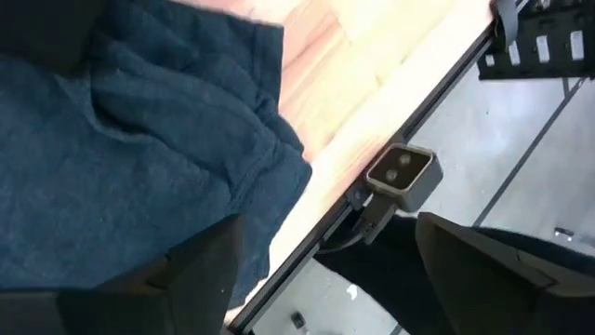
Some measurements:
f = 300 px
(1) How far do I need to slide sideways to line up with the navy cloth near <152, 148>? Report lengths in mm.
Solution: 78 millimeters left
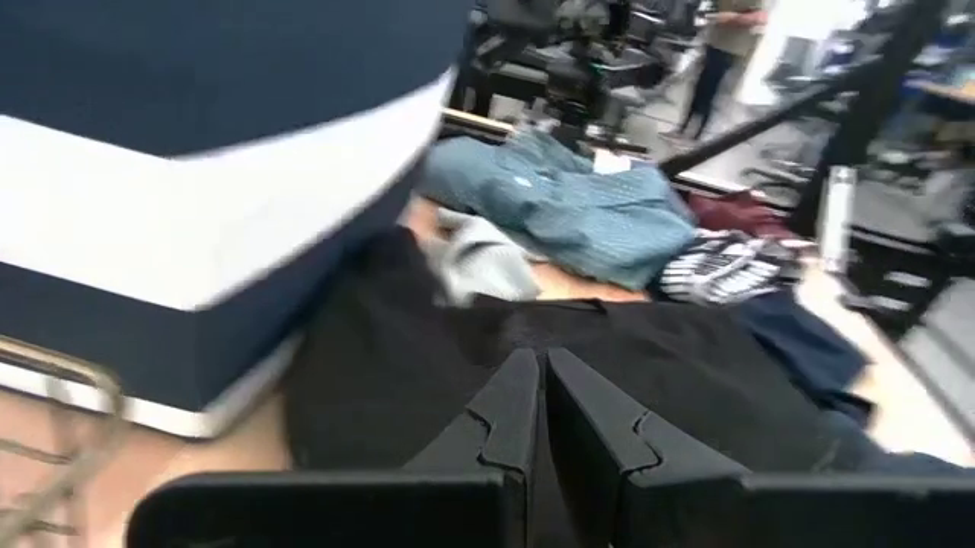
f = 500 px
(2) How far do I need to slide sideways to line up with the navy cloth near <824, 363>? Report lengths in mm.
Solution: 261 millimeters right
